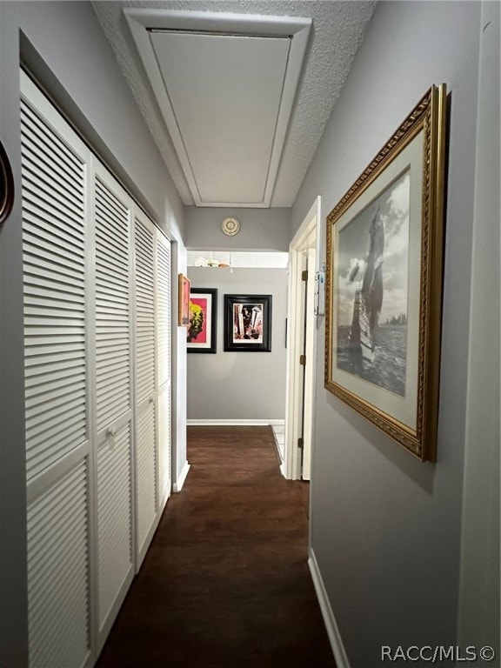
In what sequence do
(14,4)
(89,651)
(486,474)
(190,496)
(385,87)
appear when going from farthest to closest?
(190,496) > (89,651) > (385,87) > (14,4) > (486,474)

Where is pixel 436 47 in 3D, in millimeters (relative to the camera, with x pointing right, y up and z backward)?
(410, 632, -662)

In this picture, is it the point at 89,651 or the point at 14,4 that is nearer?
the point at 14,4

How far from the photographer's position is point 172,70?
1.23 meters

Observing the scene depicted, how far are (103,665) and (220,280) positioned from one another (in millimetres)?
3624

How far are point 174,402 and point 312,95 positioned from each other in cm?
218

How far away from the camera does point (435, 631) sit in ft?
2.13

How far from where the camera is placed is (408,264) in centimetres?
73

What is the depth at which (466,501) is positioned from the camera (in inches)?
21.3

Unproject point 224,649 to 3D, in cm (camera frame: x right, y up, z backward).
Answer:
(-11, -138, -131)

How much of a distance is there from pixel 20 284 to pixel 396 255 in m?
0.93

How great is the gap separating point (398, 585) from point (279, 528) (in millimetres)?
1481

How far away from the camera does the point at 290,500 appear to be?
2.43 meters

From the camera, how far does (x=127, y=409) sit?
1507mm

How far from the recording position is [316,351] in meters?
1.69

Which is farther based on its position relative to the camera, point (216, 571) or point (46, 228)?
point (216, 571)

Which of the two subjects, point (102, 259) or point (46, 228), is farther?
point (102, 259)

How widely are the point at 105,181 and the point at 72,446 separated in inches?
40.3

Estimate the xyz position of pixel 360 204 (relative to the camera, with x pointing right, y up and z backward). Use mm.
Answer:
(372, 437, -1016)

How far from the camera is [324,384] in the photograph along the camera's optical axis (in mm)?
1451

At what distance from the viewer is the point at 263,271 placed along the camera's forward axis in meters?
4.20

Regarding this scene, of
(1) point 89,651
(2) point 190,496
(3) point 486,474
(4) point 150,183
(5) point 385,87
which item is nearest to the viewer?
(3) point 486,474

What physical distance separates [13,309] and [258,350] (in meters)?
3.65
